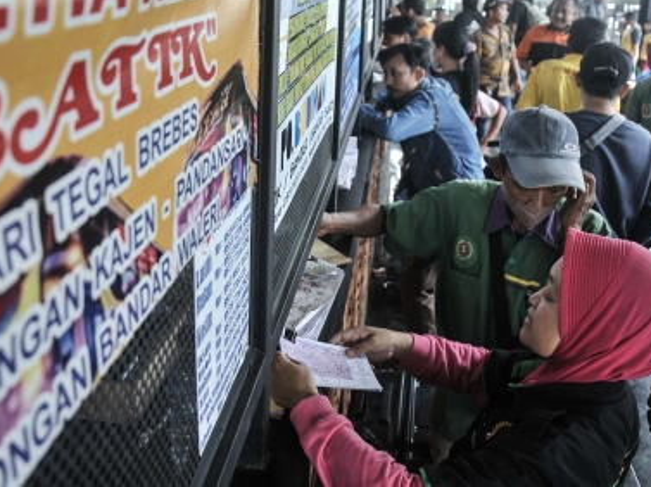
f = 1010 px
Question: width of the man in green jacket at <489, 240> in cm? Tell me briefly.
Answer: 52 centimeters, roughly.

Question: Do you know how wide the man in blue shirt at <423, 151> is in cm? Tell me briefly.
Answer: About 40 centimeters, judging by the image.

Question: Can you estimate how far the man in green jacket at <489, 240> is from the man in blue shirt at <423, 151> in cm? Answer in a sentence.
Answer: That's roughly 118 centimeters.

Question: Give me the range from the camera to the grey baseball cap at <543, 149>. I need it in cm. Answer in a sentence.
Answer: It's about 228 centimeters away.

